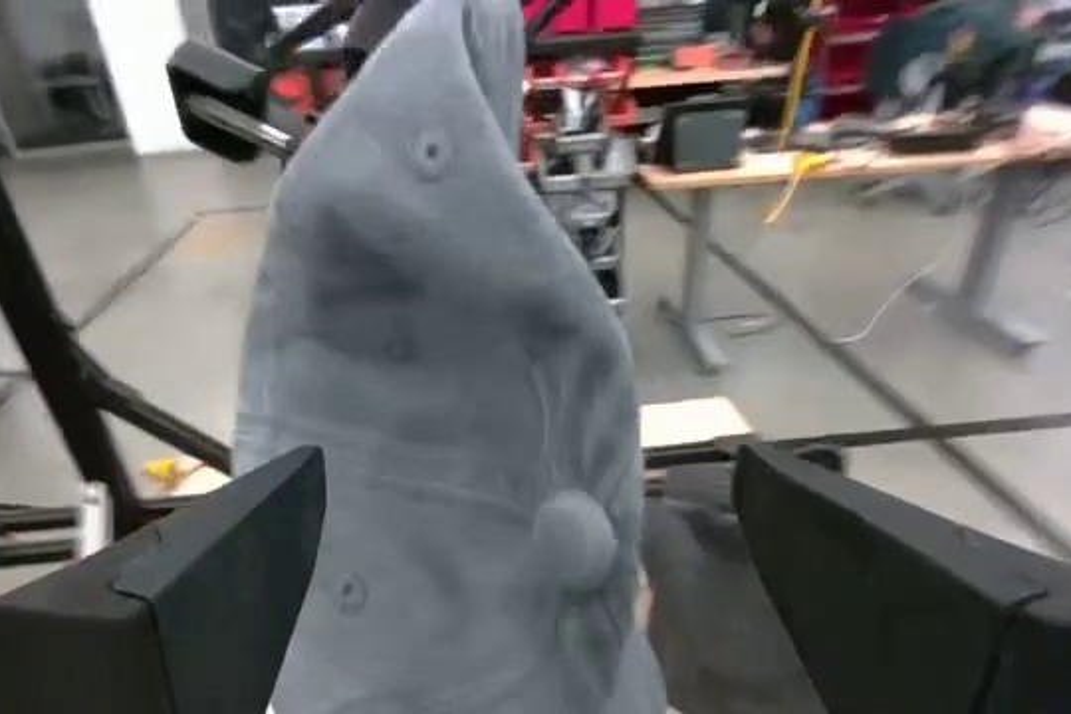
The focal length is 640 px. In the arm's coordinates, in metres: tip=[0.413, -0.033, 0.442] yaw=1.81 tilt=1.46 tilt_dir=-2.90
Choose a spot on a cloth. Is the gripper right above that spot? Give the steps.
Cloth: at (441, 357)
Where the gripper would land: (531, 604)
Error right in the image ≈ -0.014 m
Error up in the image ≈ 0.025 m
Image right, in the arm's axes = (cos(yaw), sin(yaw)) = (cos(1.81), sin(1.81)) = (-0.237, 0.972)
Image up, in the arm's axes = (-sin(yaw), cos(yaw)) = (-0.972, -0.237)
Move = error right × image right + error up × image up = -0.014 × (-0.237, 0.972) + 0.025 × (-0.972, -0.237) = (-0.021, -0.020) m
New position = tip + move = (0.413, -0.033) + (-0.021, -0.020) = (0.392, -0.053) m
Length of the move = √((-0.021)² + (-0.020)²) = 0.029 m
Lined up (within 0.02 m)? 0.029 ≥ 0.02, so no
